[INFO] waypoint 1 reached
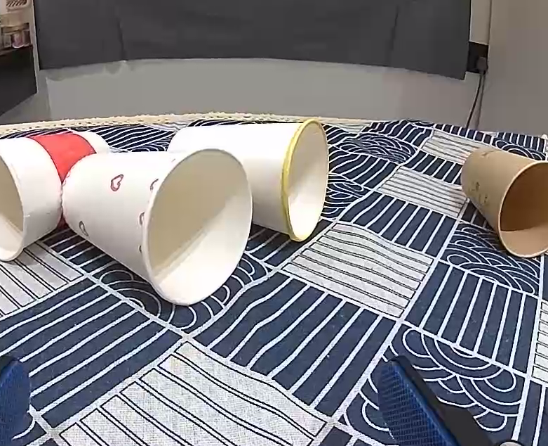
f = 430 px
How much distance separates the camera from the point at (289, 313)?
~207 mm
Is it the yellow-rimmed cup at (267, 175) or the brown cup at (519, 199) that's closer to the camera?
the yellow-rimmed cup
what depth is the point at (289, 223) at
~238 mm
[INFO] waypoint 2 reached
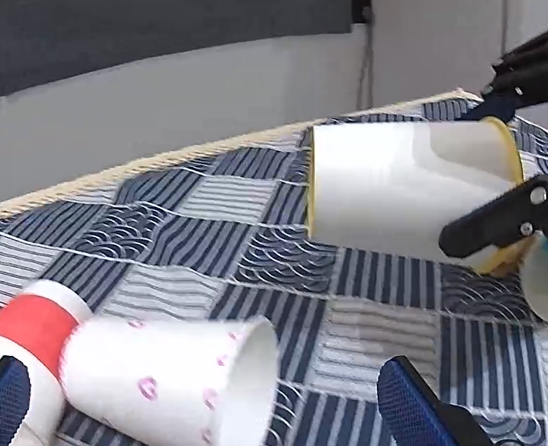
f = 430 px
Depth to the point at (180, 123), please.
~1042 mm
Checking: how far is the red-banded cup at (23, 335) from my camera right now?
~176 mm
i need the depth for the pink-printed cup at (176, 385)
~155 mm
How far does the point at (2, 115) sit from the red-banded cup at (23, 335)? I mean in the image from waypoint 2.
~873 mm
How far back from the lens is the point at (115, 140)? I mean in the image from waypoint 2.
~986 mm
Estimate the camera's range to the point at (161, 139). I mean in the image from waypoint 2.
~1039 mm
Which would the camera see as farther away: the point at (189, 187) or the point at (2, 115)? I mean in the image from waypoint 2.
the point at (2, 115)
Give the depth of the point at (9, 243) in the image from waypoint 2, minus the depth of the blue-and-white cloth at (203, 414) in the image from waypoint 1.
187 mm
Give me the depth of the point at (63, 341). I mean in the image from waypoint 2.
~190 mm
